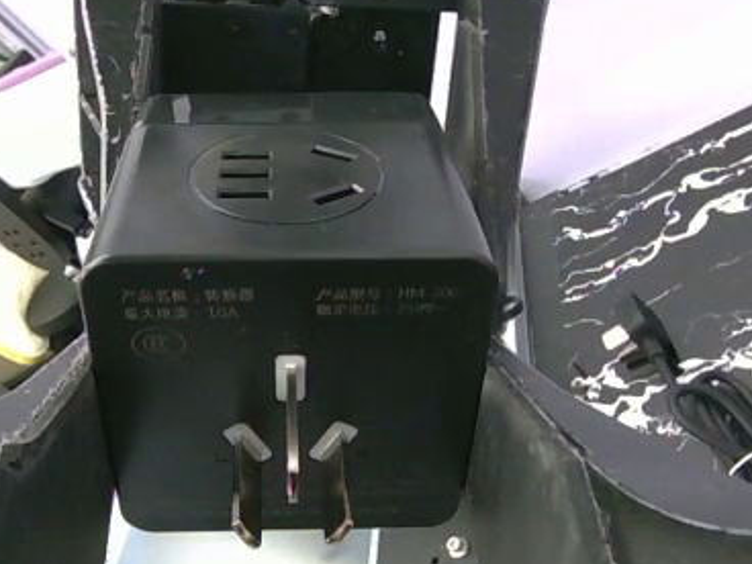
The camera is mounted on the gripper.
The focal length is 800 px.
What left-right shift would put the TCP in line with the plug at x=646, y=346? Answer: 0.232 meters right
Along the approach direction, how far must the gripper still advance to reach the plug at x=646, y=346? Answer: ~0.207 meters
